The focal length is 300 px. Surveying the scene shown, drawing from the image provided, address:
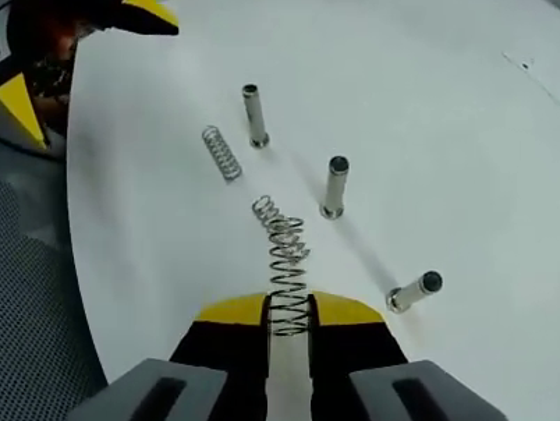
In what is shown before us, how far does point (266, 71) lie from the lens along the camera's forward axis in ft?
0.96

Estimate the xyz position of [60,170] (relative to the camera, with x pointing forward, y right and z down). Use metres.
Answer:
(0.262, -0.245, -0.035)

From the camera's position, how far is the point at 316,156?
0.776 ft

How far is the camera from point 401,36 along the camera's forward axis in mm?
317

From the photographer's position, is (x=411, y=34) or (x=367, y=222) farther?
(x=411, y=34)

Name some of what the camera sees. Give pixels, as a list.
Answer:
- held spring (284, 276)

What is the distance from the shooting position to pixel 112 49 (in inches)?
14.18

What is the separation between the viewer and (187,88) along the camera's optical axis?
0.953ft

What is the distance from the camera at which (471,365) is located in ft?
0.49

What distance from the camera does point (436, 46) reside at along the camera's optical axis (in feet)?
1.00

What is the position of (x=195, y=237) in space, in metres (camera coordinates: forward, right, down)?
(0.211, -0.062, 0.021)

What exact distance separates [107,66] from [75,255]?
286 millimetres

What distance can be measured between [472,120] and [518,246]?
0.14 meters

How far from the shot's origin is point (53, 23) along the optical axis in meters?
0.15

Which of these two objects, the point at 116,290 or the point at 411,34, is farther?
the point at 411,34

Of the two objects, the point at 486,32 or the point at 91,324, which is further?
the point at 486,32

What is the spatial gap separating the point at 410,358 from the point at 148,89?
35.9 centimetres

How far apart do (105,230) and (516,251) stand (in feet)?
1.11
